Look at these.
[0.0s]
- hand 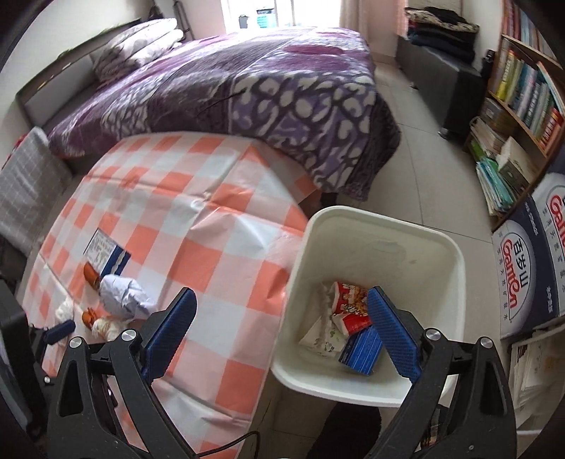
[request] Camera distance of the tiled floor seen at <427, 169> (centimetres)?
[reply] 66.2 cm.
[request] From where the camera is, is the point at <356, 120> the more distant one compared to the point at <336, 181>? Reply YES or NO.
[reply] NO.
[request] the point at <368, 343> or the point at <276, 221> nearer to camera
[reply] The point at <276, 221>.
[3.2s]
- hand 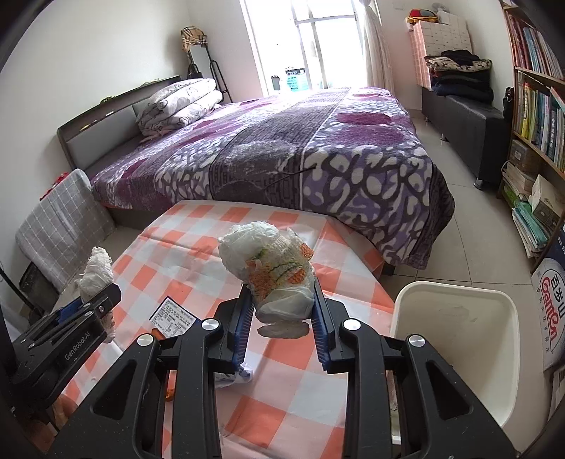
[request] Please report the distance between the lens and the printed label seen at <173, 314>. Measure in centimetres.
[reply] 28.3 cm.
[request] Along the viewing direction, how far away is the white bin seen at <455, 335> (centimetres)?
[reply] 27.7 cm.
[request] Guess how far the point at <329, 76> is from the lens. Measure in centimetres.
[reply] 191.3 cm.
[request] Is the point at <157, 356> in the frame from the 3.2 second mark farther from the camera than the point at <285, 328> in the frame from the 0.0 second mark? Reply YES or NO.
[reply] NO.
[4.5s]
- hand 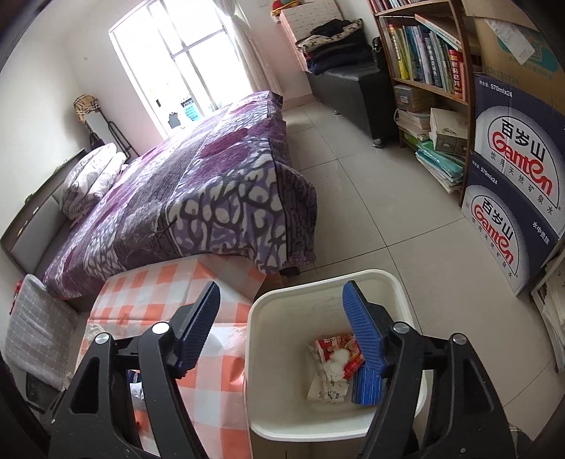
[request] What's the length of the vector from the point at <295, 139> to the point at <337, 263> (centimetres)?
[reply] 104.0 cm.
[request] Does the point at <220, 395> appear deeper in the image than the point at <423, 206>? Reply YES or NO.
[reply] NO.
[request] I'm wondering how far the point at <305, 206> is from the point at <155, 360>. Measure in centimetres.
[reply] 44.0 cm.
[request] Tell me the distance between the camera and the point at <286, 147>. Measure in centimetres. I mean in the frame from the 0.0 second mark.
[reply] 40.0 cm.
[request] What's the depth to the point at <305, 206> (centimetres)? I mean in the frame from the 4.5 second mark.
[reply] 47.3 cm.
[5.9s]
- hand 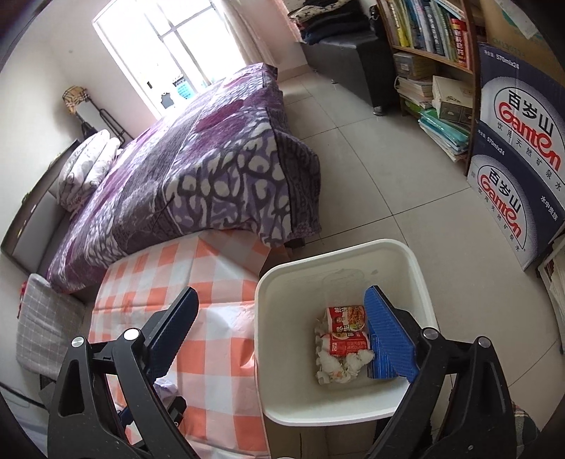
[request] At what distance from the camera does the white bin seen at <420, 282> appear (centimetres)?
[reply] 21.6 cm.
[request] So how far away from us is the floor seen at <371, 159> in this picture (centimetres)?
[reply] 73.6 cm.
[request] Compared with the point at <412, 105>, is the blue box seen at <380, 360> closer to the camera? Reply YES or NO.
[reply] YES.
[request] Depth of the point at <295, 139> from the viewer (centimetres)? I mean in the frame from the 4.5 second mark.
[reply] 137.9 cm.
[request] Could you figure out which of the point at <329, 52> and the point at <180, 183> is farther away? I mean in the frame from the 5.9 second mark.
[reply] The point at <329, 52>.
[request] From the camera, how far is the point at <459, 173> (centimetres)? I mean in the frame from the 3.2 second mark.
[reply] 87.3 cm.
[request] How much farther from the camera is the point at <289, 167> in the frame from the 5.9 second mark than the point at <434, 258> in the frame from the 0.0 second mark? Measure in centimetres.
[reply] 16.5 cm.
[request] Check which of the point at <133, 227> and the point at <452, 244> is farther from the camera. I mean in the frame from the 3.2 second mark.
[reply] The point at <133, 227>.
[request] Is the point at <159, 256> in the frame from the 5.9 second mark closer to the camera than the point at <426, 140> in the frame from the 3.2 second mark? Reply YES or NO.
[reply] YES.
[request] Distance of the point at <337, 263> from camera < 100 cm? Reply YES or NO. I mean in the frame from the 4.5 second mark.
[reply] YES.
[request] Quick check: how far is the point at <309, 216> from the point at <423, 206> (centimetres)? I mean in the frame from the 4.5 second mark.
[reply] 45.6 cm.
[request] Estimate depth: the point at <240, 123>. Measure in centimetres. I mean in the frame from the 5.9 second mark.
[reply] 46.7 cm.
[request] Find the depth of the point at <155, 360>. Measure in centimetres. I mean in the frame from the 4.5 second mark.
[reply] 5.4 cm.
